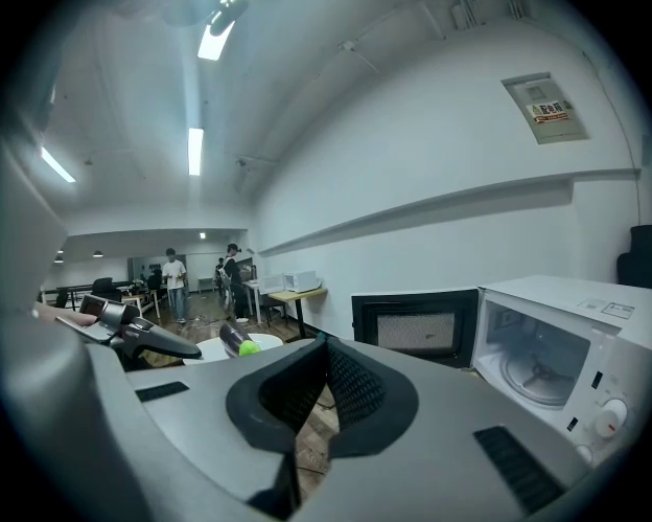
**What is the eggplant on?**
A white plate.

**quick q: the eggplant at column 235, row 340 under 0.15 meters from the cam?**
no

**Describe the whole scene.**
A grey gripper with black textured fingers fills the foreground of a wide fisheye view, with a purple and green eggplant on a white plate just beyond it. A white microwave stands open on the right, and another robot gripper is visible on the left. Farther back, people stand among tables and chairs in a white room with bright ceiling lights.

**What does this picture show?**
A fisheye view from a robot gripper in a white-walled room, with an open white microwave on the right and people standing in the background.

